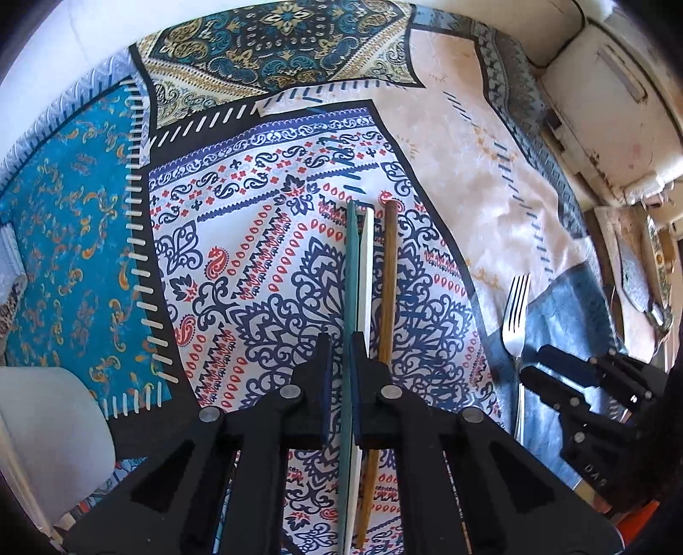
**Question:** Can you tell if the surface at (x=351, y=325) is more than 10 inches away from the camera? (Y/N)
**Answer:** N

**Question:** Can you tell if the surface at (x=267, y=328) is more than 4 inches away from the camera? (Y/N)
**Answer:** Y

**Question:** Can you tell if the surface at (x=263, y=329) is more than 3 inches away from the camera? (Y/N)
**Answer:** Y

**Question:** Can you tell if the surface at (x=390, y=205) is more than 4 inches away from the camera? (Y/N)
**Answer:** Y

